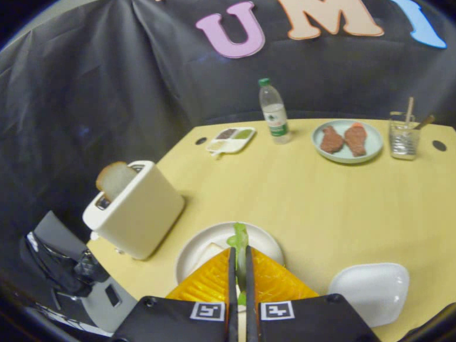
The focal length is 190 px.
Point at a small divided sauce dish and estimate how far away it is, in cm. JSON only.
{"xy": [231, 140], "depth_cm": 66.7}
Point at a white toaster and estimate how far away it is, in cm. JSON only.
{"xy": [137, 208], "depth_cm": 34.8}
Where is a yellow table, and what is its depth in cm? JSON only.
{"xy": [333, 204], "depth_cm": 36.7}
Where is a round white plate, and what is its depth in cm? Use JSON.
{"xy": [198, 249], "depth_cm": 35.5}
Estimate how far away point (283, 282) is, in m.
0.093
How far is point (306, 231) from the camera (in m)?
0.338
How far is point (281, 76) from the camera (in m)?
0.697
